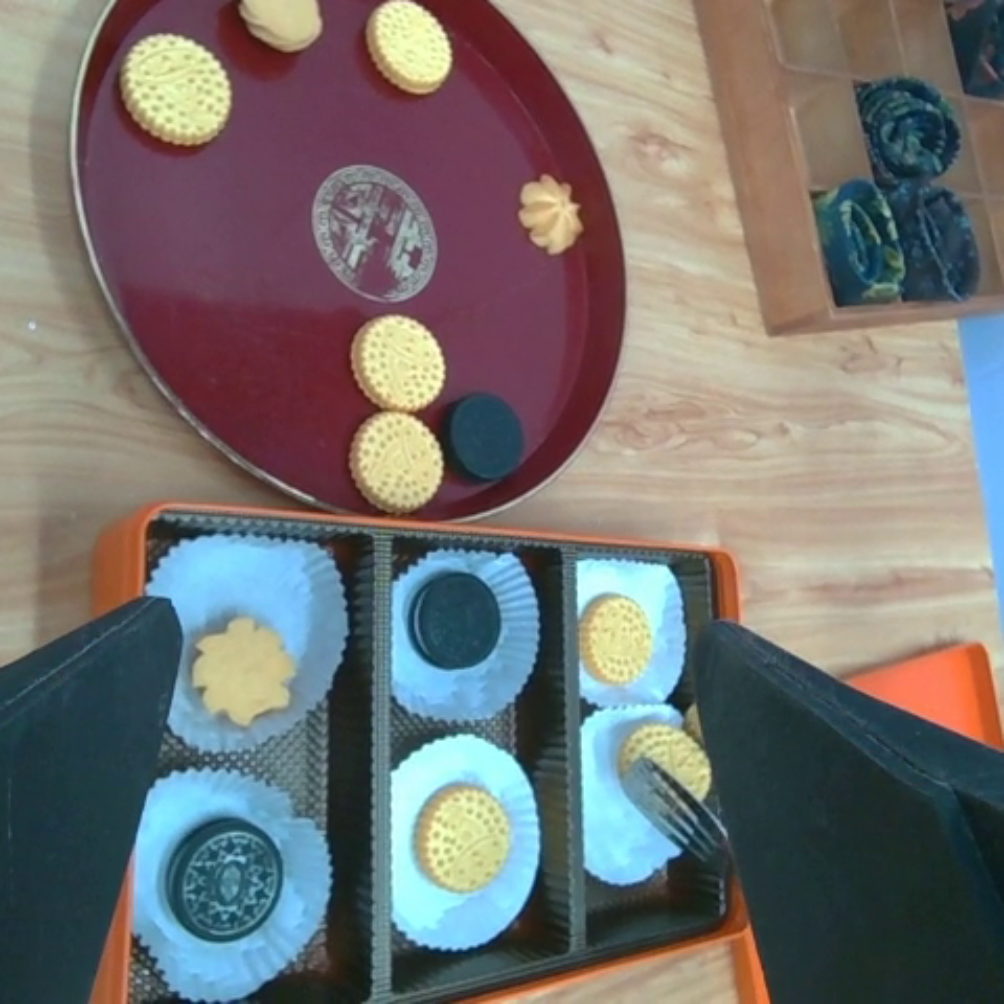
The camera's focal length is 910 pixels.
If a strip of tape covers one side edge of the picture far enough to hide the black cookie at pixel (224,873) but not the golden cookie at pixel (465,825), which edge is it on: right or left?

left

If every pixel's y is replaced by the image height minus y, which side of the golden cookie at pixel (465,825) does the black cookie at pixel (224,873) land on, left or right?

left

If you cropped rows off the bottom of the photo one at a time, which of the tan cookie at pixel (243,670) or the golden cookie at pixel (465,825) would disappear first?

the golden cookie

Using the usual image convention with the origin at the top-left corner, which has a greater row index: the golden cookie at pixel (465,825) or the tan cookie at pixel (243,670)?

the golden cookie

